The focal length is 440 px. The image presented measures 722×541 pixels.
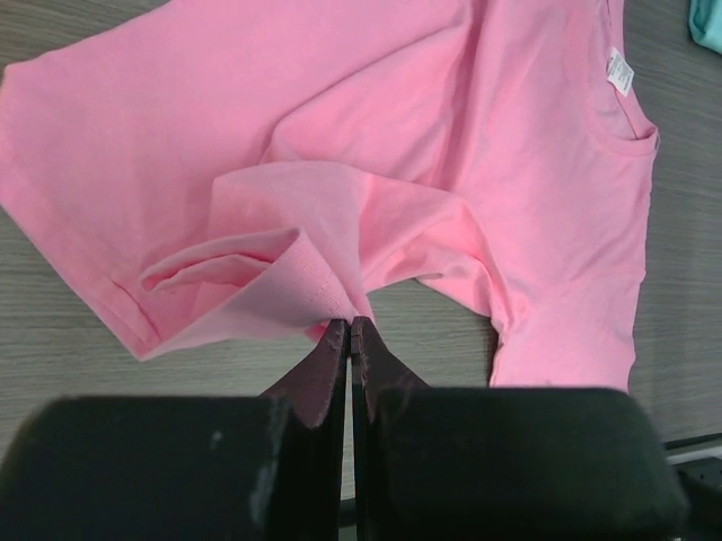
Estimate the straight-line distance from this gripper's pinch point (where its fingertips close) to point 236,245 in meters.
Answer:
0.116

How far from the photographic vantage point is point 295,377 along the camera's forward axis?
0.094 metres

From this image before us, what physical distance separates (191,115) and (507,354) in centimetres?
31.2

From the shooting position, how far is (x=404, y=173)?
34.0 cm

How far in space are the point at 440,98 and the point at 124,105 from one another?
0.227 m

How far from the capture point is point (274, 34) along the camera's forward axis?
0.973 ft

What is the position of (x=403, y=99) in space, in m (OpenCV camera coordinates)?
(0.032, -0.133, 0.338)

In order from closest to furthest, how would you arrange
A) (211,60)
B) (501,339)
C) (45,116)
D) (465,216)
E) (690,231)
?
(45,116), (211,60), (465,216), (501,339), (690,231)

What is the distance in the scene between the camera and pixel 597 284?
17.12 inches

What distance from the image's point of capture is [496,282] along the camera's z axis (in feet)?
1.242

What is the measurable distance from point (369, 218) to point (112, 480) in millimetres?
291

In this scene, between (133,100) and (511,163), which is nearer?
(133,100)

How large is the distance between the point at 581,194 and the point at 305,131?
0.904 feet

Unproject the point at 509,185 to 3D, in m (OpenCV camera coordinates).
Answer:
(0.128, -0.076, 0.383)

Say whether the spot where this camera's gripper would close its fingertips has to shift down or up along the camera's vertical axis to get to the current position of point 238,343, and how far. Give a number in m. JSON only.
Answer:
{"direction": "down", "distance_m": 0.028}

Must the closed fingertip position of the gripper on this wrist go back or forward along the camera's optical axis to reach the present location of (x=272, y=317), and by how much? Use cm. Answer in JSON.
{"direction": "forward", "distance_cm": 3.9}

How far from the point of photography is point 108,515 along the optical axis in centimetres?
2.9

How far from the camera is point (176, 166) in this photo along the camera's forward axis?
0.900ft

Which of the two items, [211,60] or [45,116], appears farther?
[211,60]

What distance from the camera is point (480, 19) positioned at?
1.204 feet

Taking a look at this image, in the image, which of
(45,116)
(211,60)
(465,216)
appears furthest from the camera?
(465,216)

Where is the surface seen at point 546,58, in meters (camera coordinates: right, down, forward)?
(0.167, -0.195, 0.397)

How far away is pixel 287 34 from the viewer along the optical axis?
0.300 meters

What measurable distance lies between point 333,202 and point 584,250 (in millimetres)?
271

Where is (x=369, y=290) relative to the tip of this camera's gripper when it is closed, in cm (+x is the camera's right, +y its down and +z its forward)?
(0.9, -0.6, 17.2)

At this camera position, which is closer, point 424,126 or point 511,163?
point 424,126

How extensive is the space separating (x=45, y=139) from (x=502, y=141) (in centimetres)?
32.9
